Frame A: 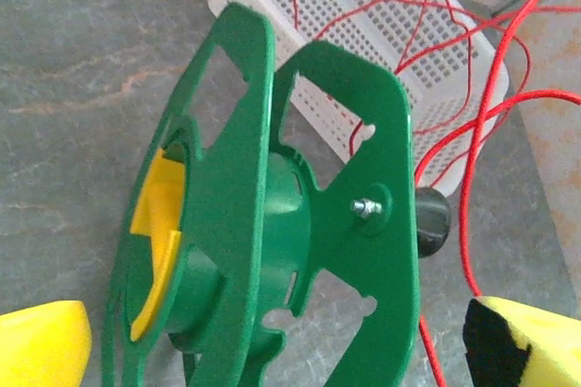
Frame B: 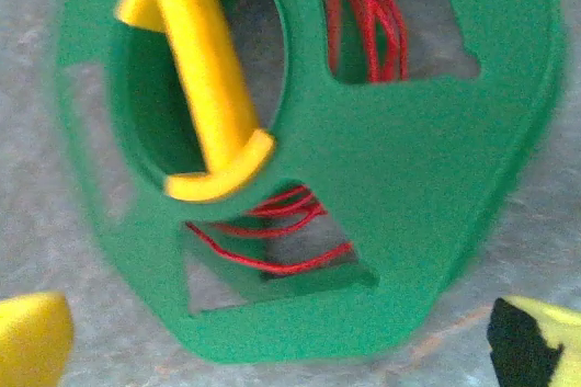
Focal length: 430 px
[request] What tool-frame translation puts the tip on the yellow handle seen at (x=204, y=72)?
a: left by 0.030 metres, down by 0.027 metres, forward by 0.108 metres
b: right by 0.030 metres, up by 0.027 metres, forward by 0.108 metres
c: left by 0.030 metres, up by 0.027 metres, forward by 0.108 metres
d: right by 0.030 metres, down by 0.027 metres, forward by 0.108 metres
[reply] c
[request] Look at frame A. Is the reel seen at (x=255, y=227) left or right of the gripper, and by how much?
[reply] left by 0.006 metres
